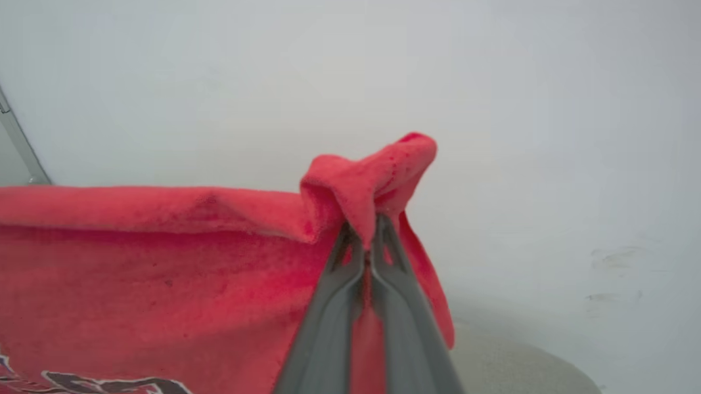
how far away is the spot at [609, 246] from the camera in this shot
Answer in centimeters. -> 49.2 centimeters.
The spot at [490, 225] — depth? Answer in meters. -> 0.540 meters.
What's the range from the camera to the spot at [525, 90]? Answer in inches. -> 16.7 inches.
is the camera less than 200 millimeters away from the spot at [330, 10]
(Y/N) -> N.
